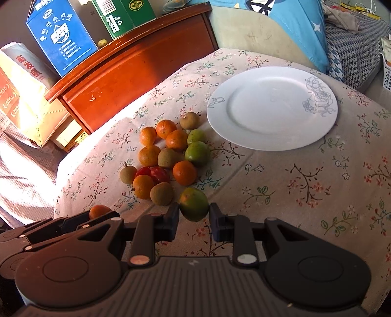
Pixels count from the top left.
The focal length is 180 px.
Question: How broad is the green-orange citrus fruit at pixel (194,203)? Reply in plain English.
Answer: Looks like 0.027 m.

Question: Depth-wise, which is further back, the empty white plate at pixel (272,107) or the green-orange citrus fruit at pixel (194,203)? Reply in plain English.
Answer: The empty white plate is deeper.

